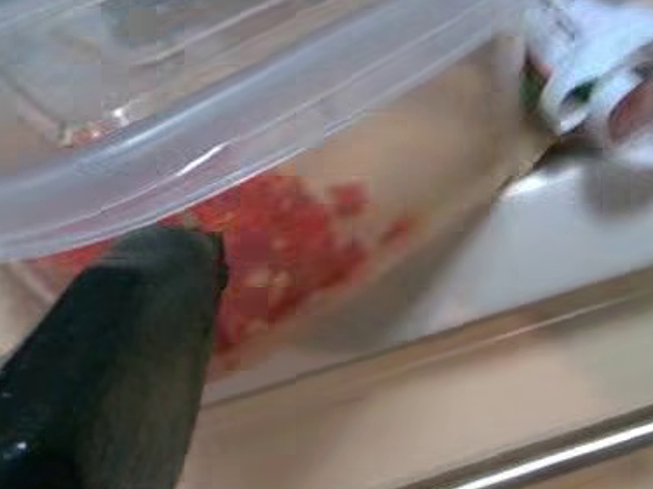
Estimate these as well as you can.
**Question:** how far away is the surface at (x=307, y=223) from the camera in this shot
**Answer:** Around 14.9 cm

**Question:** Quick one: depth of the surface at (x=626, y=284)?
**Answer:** Around 19.3 cm

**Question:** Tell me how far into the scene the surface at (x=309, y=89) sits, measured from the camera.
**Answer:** Around 11.6 cm

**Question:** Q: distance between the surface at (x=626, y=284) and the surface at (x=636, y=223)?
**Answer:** Around 3.1 cm

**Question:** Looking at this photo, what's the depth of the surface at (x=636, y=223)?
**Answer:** Around 16.8 cm

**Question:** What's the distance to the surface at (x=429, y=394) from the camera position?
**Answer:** Around 20.7 cm

